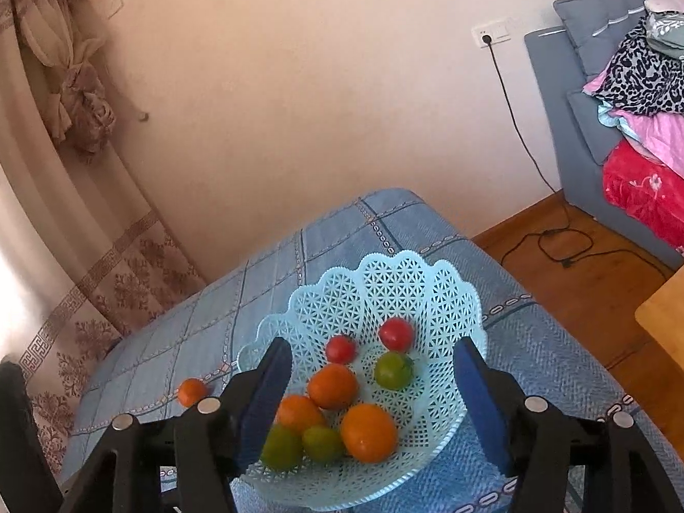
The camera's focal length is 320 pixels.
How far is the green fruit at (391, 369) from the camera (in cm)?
23.0
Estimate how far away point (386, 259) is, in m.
0.28
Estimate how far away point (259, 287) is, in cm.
48.0
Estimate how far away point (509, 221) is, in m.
1.42
